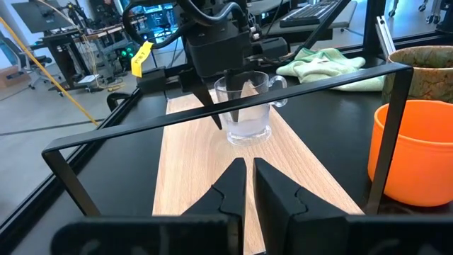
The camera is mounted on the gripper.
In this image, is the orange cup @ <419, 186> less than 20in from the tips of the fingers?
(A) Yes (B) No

(A) Yes

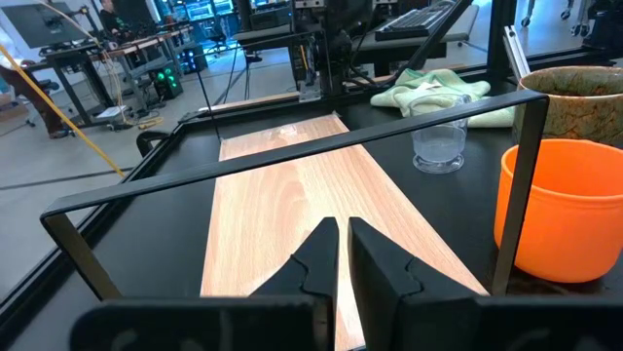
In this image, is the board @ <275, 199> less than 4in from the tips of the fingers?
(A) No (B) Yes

(A) No

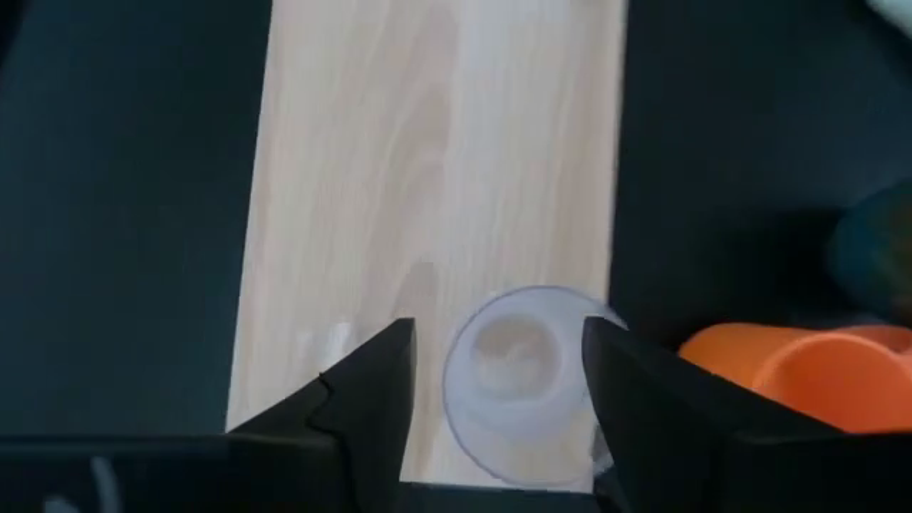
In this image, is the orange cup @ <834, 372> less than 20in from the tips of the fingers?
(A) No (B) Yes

(B) Yes

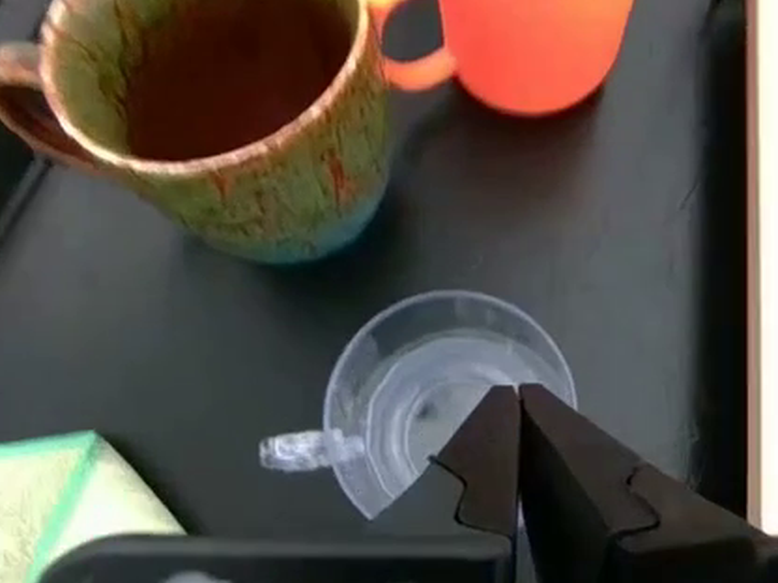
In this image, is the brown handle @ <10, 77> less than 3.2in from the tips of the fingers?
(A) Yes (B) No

(B) No

